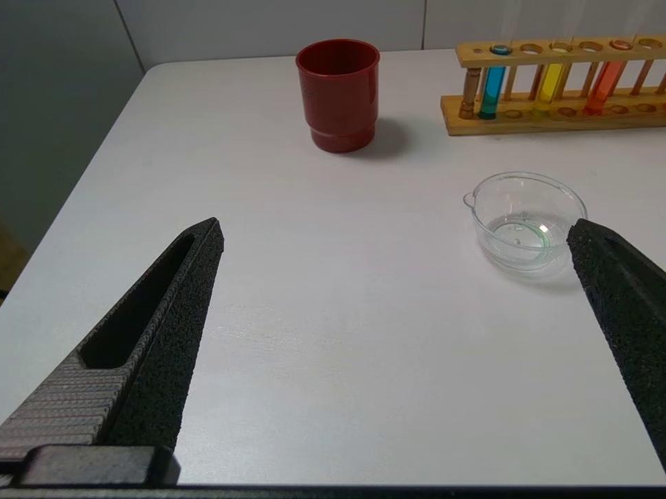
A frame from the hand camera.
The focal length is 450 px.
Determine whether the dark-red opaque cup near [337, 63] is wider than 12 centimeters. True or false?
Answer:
false
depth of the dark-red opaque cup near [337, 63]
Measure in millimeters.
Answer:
roughly 471 millimeters
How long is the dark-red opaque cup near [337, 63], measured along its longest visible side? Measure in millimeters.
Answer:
roughly 115 millimeters
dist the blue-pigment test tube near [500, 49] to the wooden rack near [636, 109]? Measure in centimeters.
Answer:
roughly 18.4 centimeters
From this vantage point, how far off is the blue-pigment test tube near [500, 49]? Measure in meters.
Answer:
roughly 0.430 meters
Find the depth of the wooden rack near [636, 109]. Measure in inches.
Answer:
roughly 19.3 inches
